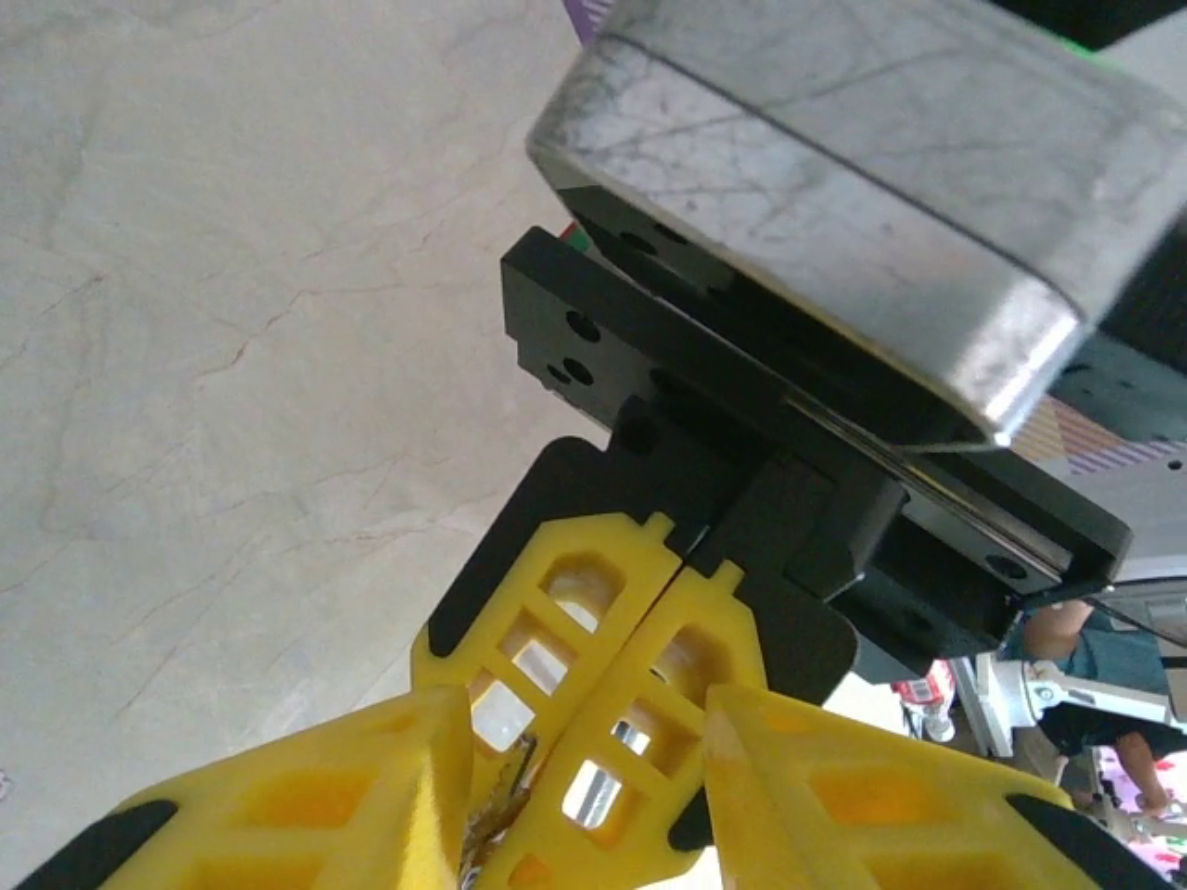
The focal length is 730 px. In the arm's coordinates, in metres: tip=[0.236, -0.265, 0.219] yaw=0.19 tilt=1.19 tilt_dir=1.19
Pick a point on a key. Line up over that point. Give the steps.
Key: pixel (496, 803)
Where the gripper would land: (522, 727)
Gap right in the picture ≈ 0.004 m
Gap up in the picture ≈ -0.010 m
Picture right, in the arm's axes = (cos(yaw), sin(yaw)) = (cos(0.19), sin(0.19)) = (0.982, 0.189)
Picture up, in the arm's axes = (-sin(yaw), cos(yaw)) = (-0.189, 0.982)
Move = gap right × picture right + gap up × picture up = 0.004 × (0.982, 0.189) + (-0.010) × (-0.189, 0.982) = (0.006, -0.009) m
Target = tip + move = (0.236, -0.265) + (0.006, -0.009) = (0.242, -0.274) m
Length of the move = √(0.006² + (-0.009)²) = 0.011 m
Lined up before moving (within 0.02 m)? 0.011 < 0.02, so yes
